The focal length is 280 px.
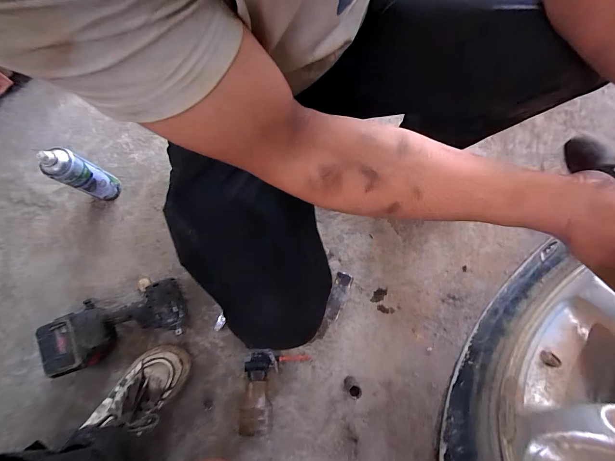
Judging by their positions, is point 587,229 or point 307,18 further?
point 307,18

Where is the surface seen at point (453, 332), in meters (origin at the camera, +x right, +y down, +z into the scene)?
(0.341, 0.239, 0.661)

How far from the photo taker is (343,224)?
707 millimetres

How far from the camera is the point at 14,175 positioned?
0.741 meters

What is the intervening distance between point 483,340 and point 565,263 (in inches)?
6.66

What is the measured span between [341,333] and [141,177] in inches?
25.27

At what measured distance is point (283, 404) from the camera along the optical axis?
2.117 ft

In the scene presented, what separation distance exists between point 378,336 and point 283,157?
1.860ft

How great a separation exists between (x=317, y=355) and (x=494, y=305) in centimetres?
38.5

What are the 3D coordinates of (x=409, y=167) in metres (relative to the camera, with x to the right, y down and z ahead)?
(0.084, -0.052, 0.232)

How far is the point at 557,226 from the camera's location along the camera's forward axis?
213 millimetres

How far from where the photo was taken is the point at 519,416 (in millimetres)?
346

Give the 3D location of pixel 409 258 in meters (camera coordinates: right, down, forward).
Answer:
(0.251, 0.068, 0.694)

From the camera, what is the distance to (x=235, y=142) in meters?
0.206

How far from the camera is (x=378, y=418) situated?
0.646 meters

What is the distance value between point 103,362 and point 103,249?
10.70 inches

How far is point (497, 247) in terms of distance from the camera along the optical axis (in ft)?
2.284

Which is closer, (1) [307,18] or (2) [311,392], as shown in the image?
(1) [307,18]

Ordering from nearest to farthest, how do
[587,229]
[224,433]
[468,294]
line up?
[587,229]
[224,433]
[468,294]

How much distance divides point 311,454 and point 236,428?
6.84 inches

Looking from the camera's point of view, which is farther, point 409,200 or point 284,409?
point 284,409

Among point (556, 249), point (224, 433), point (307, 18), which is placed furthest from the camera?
point (224, 433)

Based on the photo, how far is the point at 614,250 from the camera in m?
0.181
